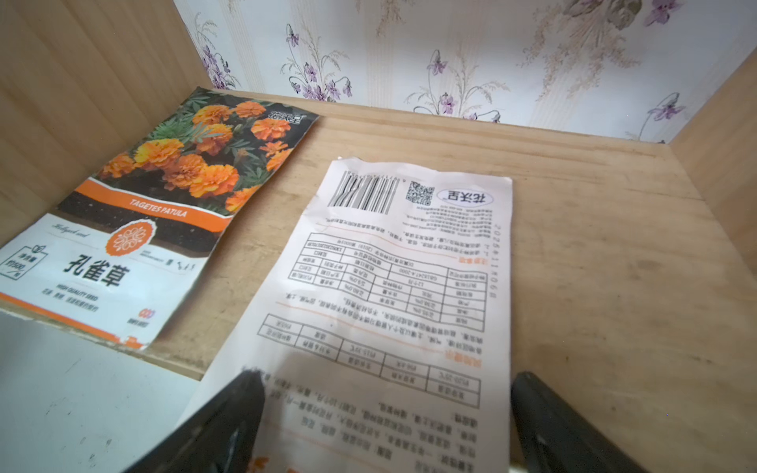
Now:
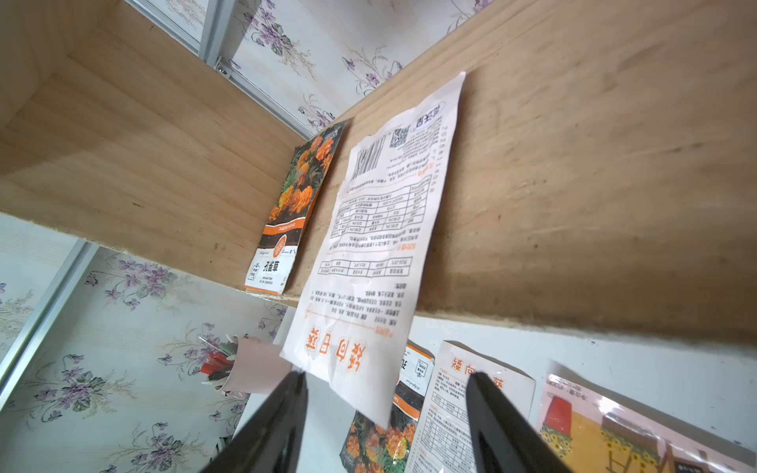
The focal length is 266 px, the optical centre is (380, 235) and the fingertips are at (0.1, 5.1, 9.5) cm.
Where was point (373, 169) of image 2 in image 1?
[382, 213]
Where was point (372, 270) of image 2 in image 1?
[391, 370]
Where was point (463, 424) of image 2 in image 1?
out of view
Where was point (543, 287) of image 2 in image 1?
[632, 460]
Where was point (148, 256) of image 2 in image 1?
out of view
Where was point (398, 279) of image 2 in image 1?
[456, 407]
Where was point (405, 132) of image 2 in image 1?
[427, 192]
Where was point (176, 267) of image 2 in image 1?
out of view
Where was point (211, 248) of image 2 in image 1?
out of view
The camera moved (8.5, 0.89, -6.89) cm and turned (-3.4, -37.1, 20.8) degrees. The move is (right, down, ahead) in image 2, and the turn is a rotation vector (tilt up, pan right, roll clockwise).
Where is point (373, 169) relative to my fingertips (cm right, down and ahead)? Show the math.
Match in image 1: (382, 213)
Lens distortion: small
With the camera's turn undone = (382, 213) rotated by (3.4, 37.1, -20.8) degrees = (565, 153)
Disparity in x = 565 − 373 = 192 px
Pixels from centre = 565 − 380 = 185 px
Depth = (focal length × move right − pixels from centre × move ahead) ÷ disparity = (266 × 8.5 − 185 × (-6.89)) ÷ 192 = (2261 − (-1274.65)) ÷ 192 = 3535.65 ÷ 192 = 18.4 cm
Right of the camera ≈ -0.5 cm
Down from the camera ≈ -4.3 cm
Offset = (right, down, depth) − fingertips = (-0.5, -4.3, 18.4) − (0.1, 5.1, 9.5) = (-0.6, -9.4, 8.9) cm
Is that point where the fingertips would close? no
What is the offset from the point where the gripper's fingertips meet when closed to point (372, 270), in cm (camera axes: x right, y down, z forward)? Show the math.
Match in image 1: (391, 370)
Lens distortion: small
With the camera's turn undone = (391, 370) rotated by (3.4, 37.1, -20.8) degrees = (661, 341)
Disparity in x = 661 − 372 = 289 px
Pixels from centre = 661 − 380 = 281 px
Depth = (focal length × move right − pixels from centre × move ahead) ÷ disparity = (266 × 8.5 − 281 × (-6.89)) ÷ 289 = (2261 − (-1936.09)) ÷ 289 = 4197.09 ÷ 289 = 14.5 cm
Right of the camera = (x − centre x) × depth ÷ focal length = (372 − 380) × 14.5 ÷ 266 = -0.4 cm
Down from the camera = (y − centre y) × depth ÷ focal length = (270 − 235) × 14.5 ÷ 266 = 1.9 cm
Offset = (right, down, depth) − fingertips = (-0.4, 1.9, 14.5) − (0.1, 5.1, 9.5) = (-0.5, -3.2, 5.0) cm
Is that point where the fingertips would close? no
